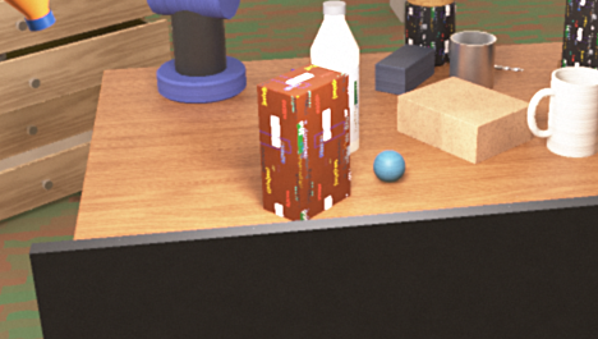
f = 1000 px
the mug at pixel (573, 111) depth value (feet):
4.4
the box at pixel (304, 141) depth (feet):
3.9
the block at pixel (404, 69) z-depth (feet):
5.1
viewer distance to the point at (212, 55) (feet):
5.2
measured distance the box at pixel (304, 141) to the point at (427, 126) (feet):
0.9
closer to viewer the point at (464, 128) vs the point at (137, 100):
point at (464, 128)
